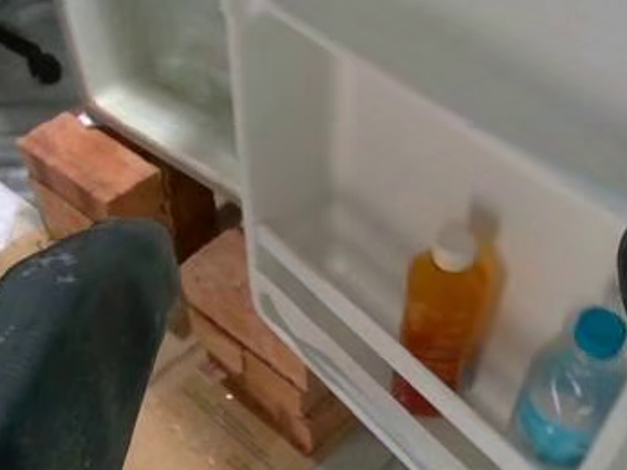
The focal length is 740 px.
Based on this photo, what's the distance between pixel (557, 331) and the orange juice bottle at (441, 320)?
3.2 in
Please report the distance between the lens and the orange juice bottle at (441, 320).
20.5 in
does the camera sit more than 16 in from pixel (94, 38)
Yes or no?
Yes
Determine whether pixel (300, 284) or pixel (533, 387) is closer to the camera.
Pixel (533, 387)
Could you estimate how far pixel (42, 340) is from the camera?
2.6 in
